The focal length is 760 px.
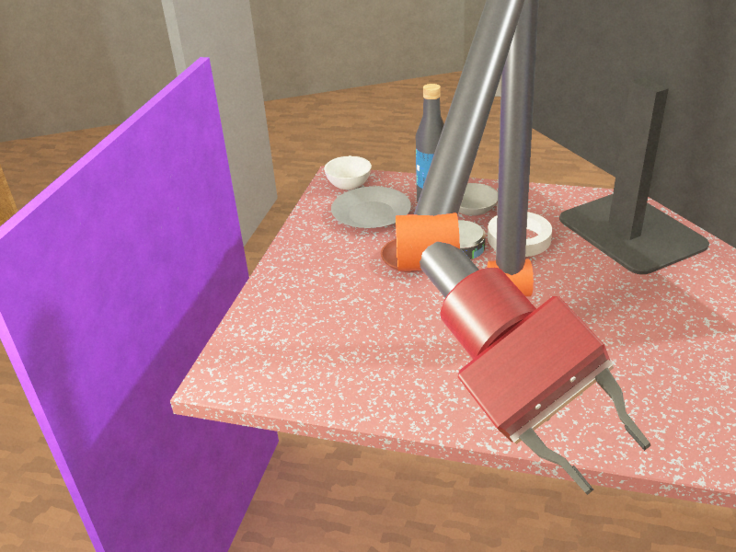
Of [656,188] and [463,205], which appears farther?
[463,205]

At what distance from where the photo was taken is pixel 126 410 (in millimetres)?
1393

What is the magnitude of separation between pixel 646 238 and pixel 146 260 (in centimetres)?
89.4

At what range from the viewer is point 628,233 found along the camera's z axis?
1.316 meters

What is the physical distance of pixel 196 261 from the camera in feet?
5.239

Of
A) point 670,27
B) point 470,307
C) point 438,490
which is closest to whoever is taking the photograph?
point 470,307

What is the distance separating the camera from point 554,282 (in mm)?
1250

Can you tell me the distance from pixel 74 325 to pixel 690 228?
3.452 ft

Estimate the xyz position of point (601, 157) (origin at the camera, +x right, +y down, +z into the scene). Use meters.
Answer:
(0.416, -0.211, 1.359)

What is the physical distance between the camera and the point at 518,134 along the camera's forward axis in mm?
939

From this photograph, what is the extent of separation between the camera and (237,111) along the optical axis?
2.871m

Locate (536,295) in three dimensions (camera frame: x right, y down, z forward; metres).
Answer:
(0.271, 0.032, 1.225)

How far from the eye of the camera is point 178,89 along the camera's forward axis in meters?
1.445

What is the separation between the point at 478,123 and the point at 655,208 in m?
0.778

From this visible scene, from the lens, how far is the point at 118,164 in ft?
4.199

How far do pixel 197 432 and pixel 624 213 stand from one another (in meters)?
1.012

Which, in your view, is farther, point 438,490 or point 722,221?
point 438,490
